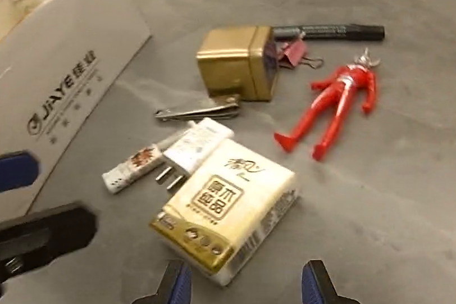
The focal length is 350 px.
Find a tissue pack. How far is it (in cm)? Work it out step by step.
Location: (223, 211)
Endpoints: (190, 177), (266, 237)
Size in pixels = sqrt((266 - 190)^2 + (237 - 177)^2) = 97 px
Real size ≈ 5.6 cm
Distance = focal length * real size / size in pixels = 350 * 5.6 / 97 = 20.2 cm
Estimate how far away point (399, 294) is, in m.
0.164
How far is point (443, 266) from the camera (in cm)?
16.5
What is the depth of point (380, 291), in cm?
16.7
